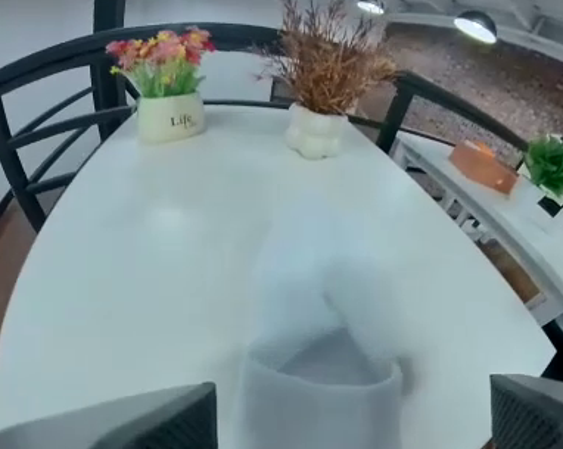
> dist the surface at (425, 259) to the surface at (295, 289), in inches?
Roughly 6.9 inches in a straight line.
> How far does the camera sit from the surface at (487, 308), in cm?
It's about 18.4 centimeters away.
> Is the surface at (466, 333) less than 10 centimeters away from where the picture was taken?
no
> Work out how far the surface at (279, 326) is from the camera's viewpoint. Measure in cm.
The depth is 17.1 centimeters.
